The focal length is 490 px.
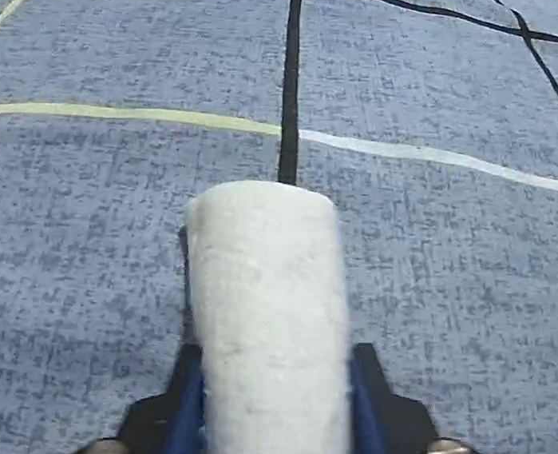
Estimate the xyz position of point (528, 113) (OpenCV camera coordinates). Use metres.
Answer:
(0.129, -0.059, 0.227)

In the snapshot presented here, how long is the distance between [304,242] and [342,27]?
16.7 cm

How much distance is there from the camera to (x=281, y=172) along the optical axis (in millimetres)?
172

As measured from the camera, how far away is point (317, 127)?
190 millimetres

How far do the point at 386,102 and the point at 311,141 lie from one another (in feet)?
0.158

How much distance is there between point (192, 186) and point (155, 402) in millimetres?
84

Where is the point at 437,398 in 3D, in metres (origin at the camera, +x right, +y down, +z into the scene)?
(0.044, 0.047, 0.125)

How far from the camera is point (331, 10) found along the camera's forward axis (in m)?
0.263

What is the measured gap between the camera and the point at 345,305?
129 mm

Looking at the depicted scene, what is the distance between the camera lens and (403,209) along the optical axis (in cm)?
16.9

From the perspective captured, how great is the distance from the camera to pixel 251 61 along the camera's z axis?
0.215 metres

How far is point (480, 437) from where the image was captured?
11.8 cm

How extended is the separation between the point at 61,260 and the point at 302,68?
0.138 metres

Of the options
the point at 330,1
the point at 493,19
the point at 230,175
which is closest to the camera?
the point at 230,175

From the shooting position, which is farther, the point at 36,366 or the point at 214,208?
the point at 214,208

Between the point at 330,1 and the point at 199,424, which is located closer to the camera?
the point at 199,424

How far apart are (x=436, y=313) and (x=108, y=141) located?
5.00 inches

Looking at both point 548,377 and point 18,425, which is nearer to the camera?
point 18,425

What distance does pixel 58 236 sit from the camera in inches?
5.61

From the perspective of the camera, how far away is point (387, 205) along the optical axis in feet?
0.554

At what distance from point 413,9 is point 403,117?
0.413ft

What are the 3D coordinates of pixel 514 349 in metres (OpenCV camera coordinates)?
(0.073, 0.038, 0.137)

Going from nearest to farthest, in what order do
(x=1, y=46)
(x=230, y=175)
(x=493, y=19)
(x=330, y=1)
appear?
(x=230, y=175)
(x=1, y=46)
(x=330, y=1)
(x=493, y=19)
